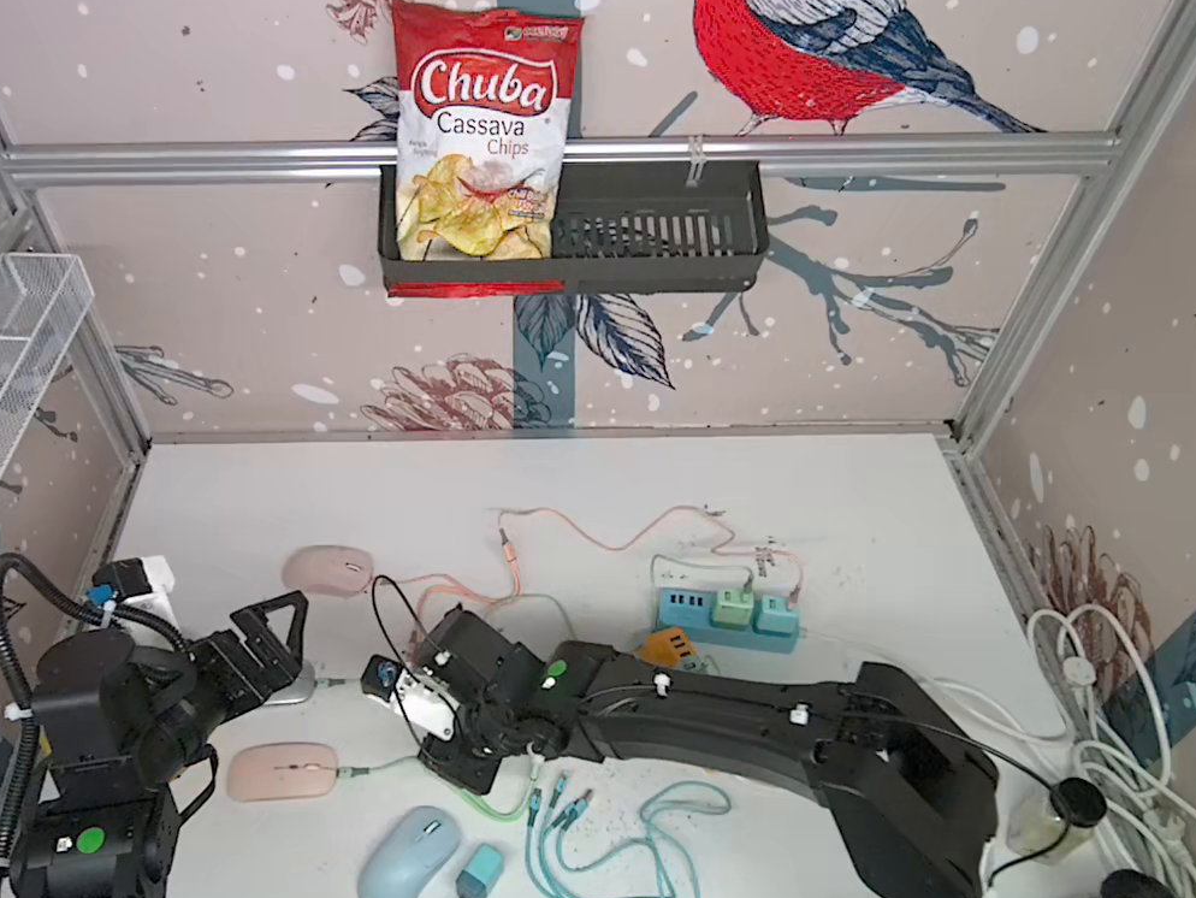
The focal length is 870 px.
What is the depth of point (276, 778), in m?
0.895
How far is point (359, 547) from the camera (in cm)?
110.3
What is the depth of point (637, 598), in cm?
107.0
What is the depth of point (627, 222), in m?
1.092
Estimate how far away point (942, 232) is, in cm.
104.9
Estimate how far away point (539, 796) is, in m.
0.898
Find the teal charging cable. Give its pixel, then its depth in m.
(631, 878), 0.851 m
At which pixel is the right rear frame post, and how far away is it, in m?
(1008, 346), 1.143 m
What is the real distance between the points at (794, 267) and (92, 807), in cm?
96.2
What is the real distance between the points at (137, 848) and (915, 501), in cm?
102.5
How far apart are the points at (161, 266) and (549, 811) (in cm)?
78.8
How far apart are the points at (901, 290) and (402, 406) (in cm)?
67.8
